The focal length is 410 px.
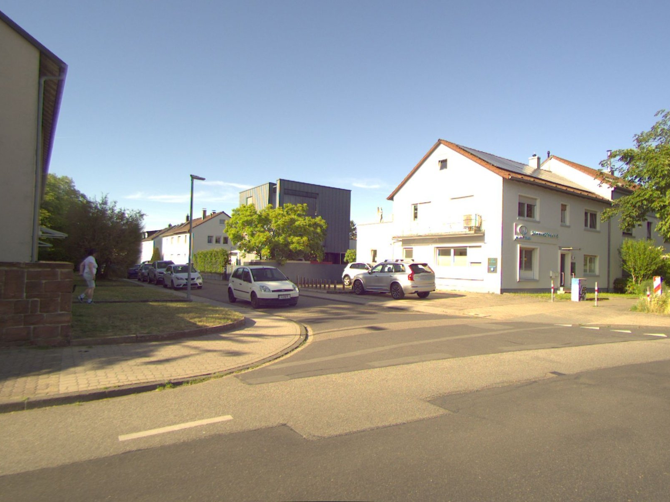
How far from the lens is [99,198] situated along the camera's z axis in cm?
2479

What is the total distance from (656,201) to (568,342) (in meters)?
13.2

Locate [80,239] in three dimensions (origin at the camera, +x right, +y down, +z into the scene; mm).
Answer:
(-14603, -620, 23460)

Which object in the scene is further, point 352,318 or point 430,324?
point 352,318

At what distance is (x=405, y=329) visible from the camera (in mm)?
9658

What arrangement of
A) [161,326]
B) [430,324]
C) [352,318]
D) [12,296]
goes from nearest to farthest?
[12,296], [161,326], [430,324], [352,318]

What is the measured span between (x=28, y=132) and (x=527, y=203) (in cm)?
2459

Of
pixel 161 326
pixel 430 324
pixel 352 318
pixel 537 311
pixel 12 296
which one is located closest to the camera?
pixel 12 296

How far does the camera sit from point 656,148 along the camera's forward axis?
58.9 feet

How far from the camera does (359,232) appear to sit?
32042 mm

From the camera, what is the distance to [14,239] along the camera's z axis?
466 inches

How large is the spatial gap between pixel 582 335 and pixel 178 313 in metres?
9.23

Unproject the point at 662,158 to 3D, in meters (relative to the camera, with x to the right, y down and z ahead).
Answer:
(13.77, -3.75, 17.55)

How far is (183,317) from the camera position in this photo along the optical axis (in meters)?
8.97

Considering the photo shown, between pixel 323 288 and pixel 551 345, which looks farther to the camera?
pixel 323 288

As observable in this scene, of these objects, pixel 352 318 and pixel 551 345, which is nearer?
pixel 551 345

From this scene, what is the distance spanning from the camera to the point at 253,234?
30.4 meters

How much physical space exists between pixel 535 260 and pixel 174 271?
20899mm

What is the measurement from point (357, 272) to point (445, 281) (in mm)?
6416

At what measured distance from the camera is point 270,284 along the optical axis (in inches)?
574

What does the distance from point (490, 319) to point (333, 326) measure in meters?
5.15

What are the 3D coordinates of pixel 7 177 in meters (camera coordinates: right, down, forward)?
(-9.43, -2.04, 11.76)

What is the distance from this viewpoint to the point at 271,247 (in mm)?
31637
